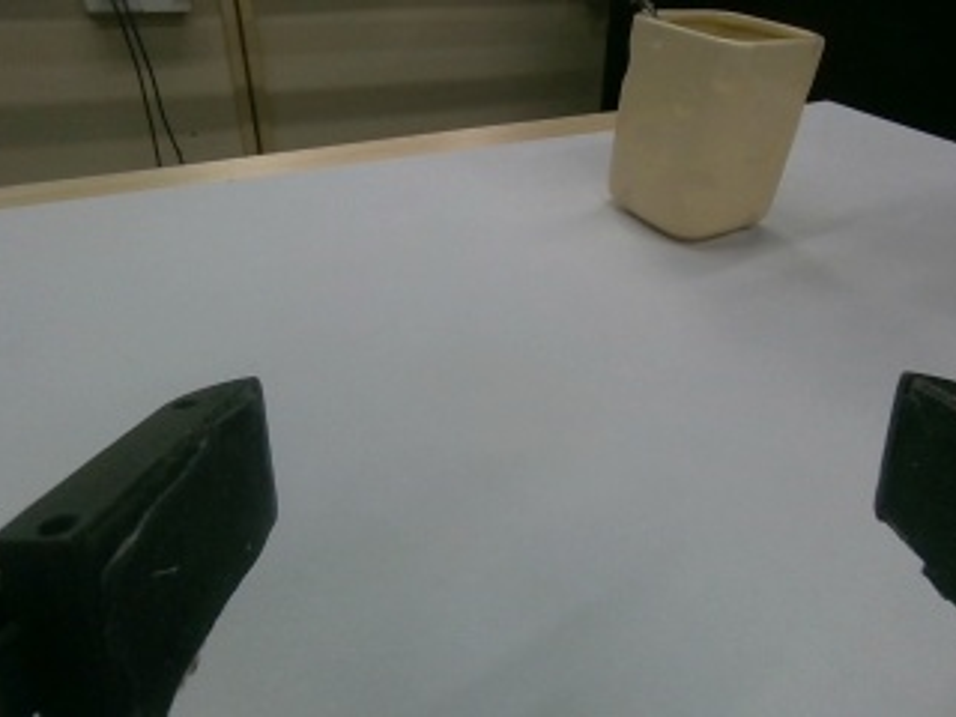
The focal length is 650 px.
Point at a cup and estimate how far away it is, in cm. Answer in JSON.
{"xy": [718, 76], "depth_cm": 31.7}
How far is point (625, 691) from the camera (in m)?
0.165
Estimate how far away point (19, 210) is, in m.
0.350
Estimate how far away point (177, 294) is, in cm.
29.5
